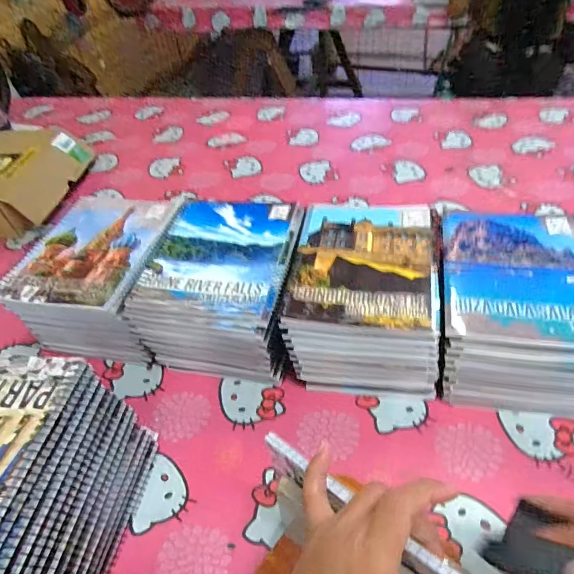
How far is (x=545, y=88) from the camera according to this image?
1.512m

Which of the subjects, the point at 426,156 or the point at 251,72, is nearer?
the point at 426,156

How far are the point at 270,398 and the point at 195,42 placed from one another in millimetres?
2042

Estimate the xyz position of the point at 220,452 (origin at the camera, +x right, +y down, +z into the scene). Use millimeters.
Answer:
(-71, 180, 432)

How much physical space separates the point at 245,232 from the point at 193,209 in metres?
0.088

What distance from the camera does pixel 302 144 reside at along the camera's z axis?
0.947 m

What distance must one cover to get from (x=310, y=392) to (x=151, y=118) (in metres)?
0.904

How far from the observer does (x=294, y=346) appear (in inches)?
16.99

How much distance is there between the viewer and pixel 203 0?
6.573ft

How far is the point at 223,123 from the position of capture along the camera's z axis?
104.2 centimetres

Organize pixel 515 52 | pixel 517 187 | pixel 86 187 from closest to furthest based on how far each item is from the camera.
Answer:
pixel 517 187, pixel 86 187, pixel 515 52

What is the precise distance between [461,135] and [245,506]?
0.840m

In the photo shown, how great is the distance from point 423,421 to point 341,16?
72.52 inches

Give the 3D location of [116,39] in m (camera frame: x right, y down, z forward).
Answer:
(-0.667, -0.958, 1.851)

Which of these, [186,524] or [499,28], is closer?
[186,524]

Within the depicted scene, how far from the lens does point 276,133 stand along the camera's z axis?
989 mm

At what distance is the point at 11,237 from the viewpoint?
76.8 centimetres

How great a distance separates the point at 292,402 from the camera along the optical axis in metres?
0.468

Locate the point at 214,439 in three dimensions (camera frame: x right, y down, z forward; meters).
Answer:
(-0.080, 0.170, 0.444)

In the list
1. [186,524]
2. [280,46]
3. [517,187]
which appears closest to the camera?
[186,524]

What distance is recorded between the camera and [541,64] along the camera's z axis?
1478 mm

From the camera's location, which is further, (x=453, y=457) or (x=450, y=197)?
(x=450, y=197)

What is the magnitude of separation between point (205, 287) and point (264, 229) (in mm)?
111
